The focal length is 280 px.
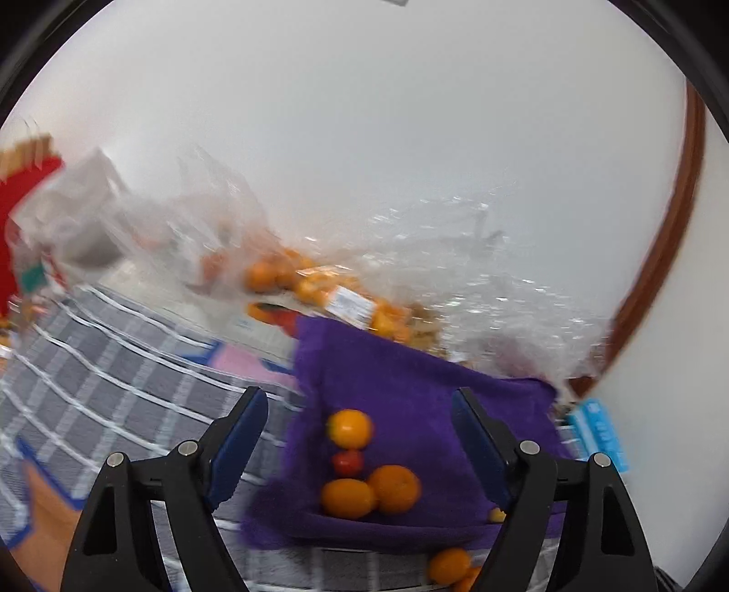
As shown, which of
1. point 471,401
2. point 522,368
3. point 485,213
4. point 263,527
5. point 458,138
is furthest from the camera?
point 522,368

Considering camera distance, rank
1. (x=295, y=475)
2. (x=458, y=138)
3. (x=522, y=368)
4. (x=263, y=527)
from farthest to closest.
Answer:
(x=522, y=368)
(x=458, y=138)
(x=295, y=475)
(x=263, y=527)

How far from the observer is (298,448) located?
164 millimetres

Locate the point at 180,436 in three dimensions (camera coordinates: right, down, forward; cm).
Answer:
(-13.2, 8.8, 16.2)

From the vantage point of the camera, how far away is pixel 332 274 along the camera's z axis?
1.197ft

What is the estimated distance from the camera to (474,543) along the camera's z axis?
155mm

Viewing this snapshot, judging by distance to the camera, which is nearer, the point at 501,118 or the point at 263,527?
the point at 263,527

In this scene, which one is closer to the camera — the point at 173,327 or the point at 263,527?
the point at 263,527

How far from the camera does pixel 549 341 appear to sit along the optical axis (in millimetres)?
331

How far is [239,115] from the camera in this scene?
30.1 centimetres

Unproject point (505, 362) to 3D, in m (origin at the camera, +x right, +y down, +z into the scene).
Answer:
(0.220, 0.069, 0.376)

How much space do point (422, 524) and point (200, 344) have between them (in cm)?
25.5

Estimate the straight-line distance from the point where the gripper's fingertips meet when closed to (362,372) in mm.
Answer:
158

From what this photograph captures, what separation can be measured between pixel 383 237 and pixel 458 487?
0.30m

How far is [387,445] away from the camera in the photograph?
0.763 ft

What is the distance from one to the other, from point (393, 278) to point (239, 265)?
195mm

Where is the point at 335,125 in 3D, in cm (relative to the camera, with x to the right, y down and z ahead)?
(-3.3, -26.4, 32.0)

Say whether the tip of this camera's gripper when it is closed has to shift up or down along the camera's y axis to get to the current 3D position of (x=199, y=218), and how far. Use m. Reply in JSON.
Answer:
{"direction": "up", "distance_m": 0.124}

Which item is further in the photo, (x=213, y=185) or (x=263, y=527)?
(x=213, y=185)

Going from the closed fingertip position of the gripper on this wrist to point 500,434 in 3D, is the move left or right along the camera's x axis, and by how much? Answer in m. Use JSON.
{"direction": "right", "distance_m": 0.044}

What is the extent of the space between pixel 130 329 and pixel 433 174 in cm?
42.3

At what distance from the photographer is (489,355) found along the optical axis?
0.37 metres

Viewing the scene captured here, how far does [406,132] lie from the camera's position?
0.33 metres

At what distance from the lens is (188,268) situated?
0.26m

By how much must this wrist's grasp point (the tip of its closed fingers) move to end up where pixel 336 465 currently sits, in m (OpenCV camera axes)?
(-0.017, 0.075, 0.056)

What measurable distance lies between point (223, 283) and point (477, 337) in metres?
0.33

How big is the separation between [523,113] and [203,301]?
0.53 m
